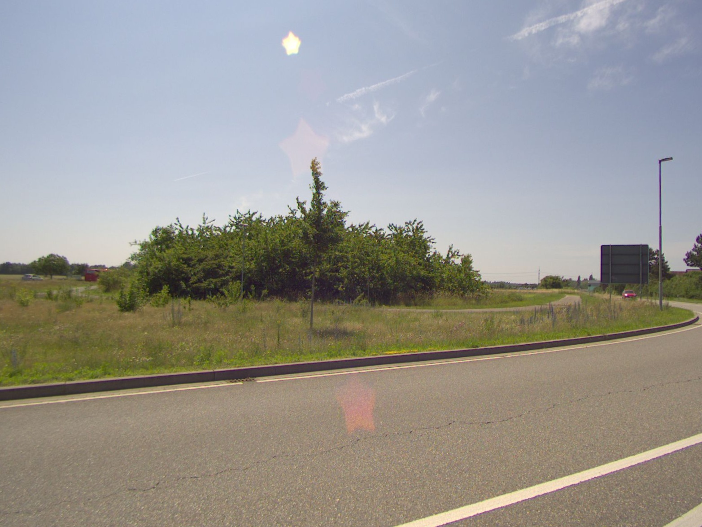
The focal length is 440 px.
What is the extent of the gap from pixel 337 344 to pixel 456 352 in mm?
2533

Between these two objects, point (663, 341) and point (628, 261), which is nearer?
point (663, 341)

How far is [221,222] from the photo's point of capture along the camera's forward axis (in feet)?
139

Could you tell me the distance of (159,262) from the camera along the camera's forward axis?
35.9 metres

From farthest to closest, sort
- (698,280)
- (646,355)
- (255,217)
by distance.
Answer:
1. (698,280)
2. (255,217)
3. (646,355)

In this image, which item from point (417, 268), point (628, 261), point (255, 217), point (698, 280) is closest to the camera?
point (417, 268)

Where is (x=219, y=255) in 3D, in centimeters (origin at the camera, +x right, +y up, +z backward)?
(-1109, 63, -3712)

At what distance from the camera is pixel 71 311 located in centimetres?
1582

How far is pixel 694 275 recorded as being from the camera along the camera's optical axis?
242 ft

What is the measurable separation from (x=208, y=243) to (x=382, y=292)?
1907 cm

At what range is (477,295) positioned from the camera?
3460 centimetres

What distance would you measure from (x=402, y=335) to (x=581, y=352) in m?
4.30

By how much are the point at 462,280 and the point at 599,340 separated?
25471mm

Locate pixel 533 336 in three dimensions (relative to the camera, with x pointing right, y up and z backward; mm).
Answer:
(4602, -1761, -11159)

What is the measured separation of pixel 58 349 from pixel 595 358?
1054cm

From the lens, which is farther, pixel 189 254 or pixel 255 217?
pixel 255 217

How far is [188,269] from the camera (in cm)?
3668

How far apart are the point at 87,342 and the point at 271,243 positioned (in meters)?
27.1

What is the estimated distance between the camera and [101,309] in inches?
667

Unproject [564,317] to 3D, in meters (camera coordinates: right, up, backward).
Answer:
(7.27, -1.76, -15.09)

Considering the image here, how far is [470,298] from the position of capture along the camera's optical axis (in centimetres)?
3314

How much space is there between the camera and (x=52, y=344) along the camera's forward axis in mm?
9414
